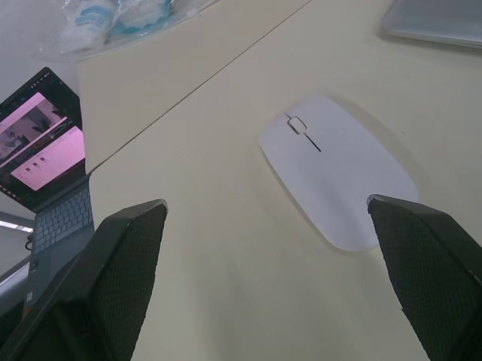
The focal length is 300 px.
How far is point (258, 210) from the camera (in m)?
0.194
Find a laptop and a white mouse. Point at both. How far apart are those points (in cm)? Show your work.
Laptop: pixel (44, 177), depth ~ 68.7 cm
White mouse: pixel (328, 161), depth ~ 17.5 cm
Gap across the image ~ 51.7 cm
Depth gap = 68.7 - 17.5 = 51.2 cm
Total distance = sqrt(gap across the image**2 + depth gap**2) = sqrt(51.7**2 + 51.2**2) = 72.8 cm
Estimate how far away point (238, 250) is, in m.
0.188
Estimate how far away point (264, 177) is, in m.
0.203
